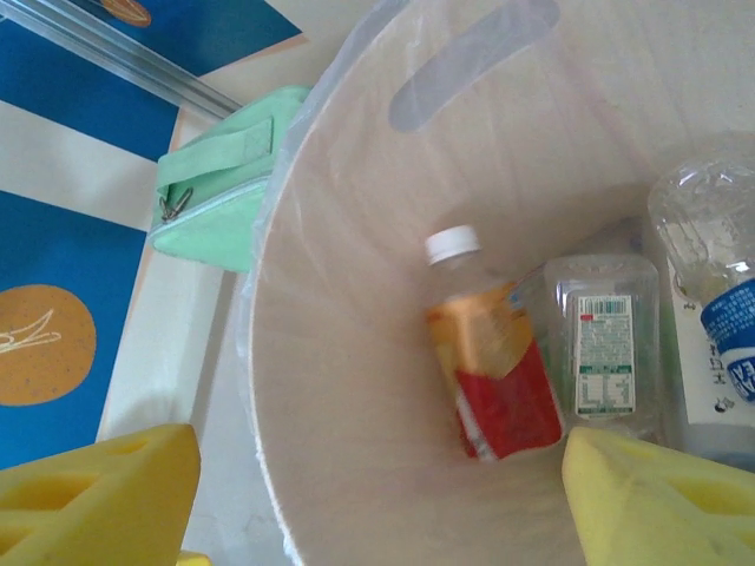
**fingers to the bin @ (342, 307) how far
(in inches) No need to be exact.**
6

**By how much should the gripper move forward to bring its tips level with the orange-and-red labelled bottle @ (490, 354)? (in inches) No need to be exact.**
6

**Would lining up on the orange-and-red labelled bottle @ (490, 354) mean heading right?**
yes

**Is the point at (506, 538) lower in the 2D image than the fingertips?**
yes

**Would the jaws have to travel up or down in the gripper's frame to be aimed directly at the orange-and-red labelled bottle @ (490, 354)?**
down

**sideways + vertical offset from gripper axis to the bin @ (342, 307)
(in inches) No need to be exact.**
left 1 and down 2

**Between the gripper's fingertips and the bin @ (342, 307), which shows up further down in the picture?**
the gripper's fingertips

